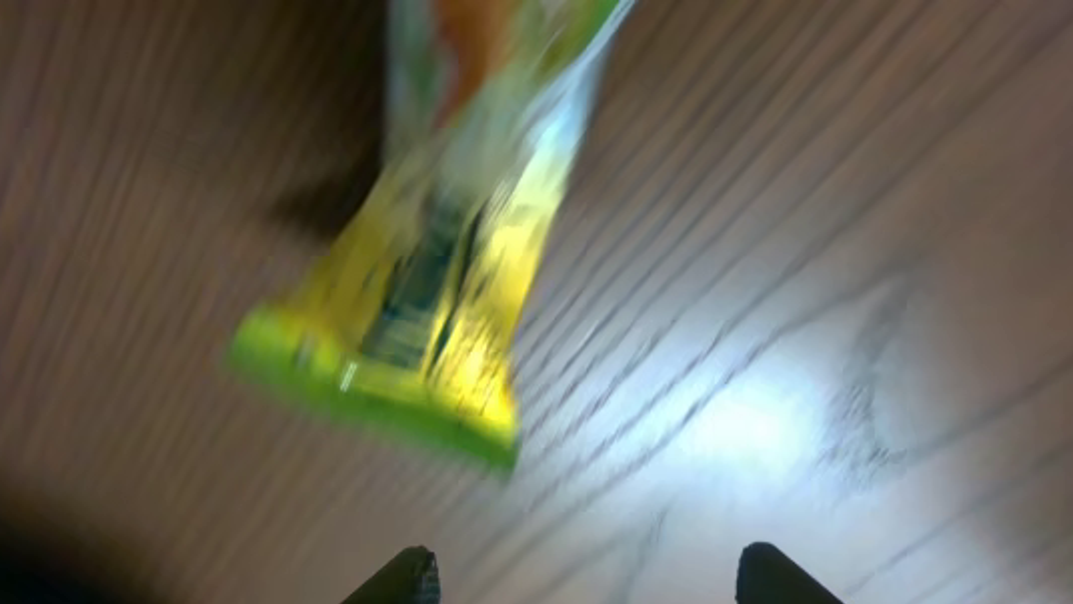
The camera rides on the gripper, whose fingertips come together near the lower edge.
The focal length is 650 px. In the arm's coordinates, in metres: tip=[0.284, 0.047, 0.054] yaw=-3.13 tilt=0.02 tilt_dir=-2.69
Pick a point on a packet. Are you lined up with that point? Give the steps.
Packet: at (383, 341)
Going straight down, the gripper lands at: (576, 388)
Gap right in the image ≈ -0.033 m
Gap up in the image ≈ 0.028 m
Image right, in the arm's axes = (cos(yaw), sin(yaw)) = (cos(-3.13), sin(-3.13)) = (-1.000, -0.012)
Image up, in the arm's axes = (-sin(yaw), cos(yaw)) = (0.012, -1.000)
Move = gap right × image right + gap up × image up = -0.033 × (-1.000, -0.012) + 0.028 × (0.012, -1.000) = (0.033, -0.028) m
New position = tip + move = (0.284, 0.047) + (0.033, -0.028) = (0.317, 0.019) m
Distance to move = √(0.033² + (-0.028)²) = 0.043 m
Lined up (within 0.02 m)? 0.043 ≥ 0.02, so no
